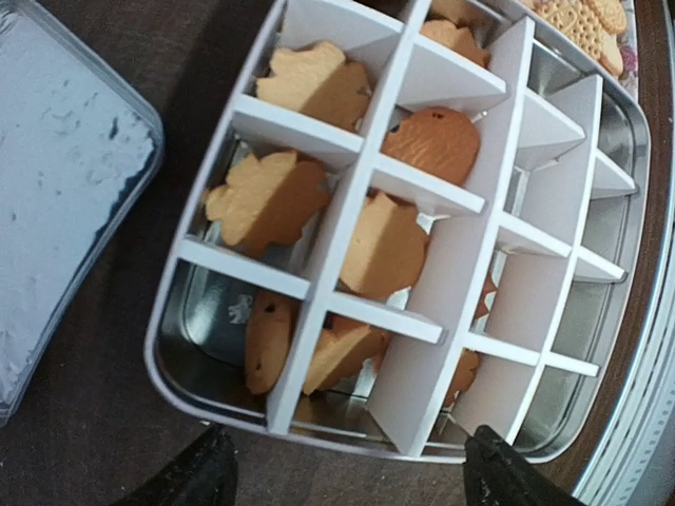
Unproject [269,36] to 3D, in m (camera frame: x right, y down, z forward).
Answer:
(-0.024, -0.070, 0.093)

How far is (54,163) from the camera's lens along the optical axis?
121mm

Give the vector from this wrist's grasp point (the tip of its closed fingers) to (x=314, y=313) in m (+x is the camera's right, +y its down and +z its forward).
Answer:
(-0.010, -0.039, 0.005)

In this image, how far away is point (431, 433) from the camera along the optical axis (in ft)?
0.440

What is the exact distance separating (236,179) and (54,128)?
0.349ft

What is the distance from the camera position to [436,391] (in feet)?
0.349

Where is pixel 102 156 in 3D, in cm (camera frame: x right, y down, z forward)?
(-10.7, -4.7, 12.7)

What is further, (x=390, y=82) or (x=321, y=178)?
(x=321, y=178)

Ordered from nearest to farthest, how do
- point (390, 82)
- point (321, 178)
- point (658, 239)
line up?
point (390, 82) < point (321, 178) < point (658, 239)

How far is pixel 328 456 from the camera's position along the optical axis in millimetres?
162

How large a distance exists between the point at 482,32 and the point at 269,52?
0.099 meters

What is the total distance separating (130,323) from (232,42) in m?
0.136

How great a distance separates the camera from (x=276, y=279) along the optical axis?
0.323 feet

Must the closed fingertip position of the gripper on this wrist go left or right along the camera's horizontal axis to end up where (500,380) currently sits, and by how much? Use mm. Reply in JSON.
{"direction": "right", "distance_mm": 64}

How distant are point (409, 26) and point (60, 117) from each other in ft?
0.514

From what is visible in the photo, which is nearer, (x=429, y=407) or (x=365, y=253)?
(x=429, y=407)

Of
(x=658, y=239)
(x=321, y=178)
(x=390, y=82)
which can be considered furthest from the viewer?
(x=658, y=239)

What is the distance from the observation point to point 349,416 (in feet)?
0.424

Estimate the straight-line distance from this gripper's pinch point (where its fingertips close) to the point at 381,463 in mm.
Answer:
95

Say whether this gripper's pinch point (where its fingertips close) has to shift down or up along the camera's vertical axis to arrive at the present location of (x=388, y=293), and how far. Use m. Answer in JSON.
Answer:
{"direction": "up", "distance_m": 0.041}

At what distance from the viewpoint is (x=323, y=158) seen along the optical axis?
11.6cm

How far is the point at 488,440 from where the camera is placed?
0.081 m

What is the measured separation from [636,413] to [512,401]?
228mm

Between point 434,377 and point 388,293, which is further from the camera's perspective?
point 388,293

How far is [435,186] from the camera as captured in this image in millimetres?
106

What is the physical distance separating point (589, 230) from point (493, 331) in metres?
0.081

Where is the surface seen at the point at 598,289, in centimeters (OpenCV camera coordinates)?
(12.4, 1.3, 14.6)
